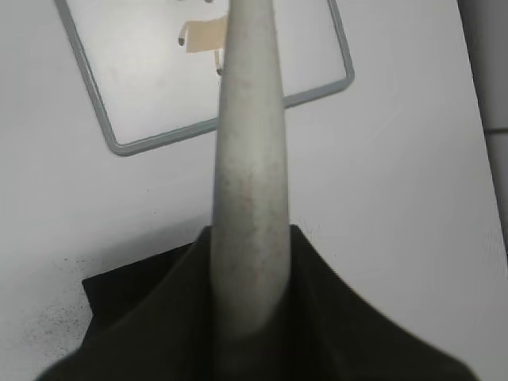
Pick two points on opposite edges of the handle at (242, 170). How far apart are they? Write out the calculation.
Physical size: about 1.7 cm
Edges: (215, 170), (286, 170)
Size in pixels = 286 - 215 = 71 px
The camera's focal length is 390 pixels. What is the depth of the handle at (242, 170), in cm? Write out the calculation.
Depth = focal length * physical size / size in pixels = 390 * 1.7 / 71 = 9.3 cm
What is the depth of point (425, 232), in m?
0.382
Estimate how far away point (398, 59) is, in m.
0.362
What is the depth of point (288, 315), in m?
0.093
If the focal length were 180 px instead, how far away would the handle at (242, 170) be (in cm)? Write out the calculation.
Depth = focal length * physical size / size in pixels = 180 * 1.7 / 71 = 4.3 cm
